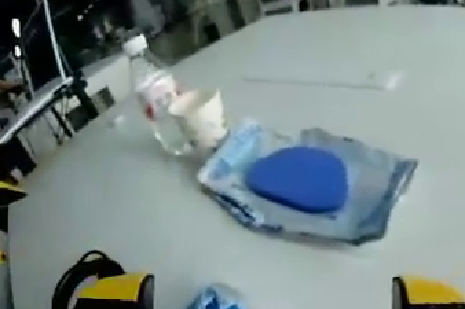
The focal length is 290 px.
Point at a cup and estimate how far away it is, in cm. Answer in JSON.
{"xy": [205, 124], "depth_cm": 32.5}
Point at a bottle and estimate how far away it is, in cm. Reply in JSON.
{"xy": [154, 84], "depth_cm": 34.9}
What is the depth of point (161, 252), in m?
0.265
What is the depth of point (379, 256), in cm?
19.7
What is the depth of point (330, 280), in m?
0.193
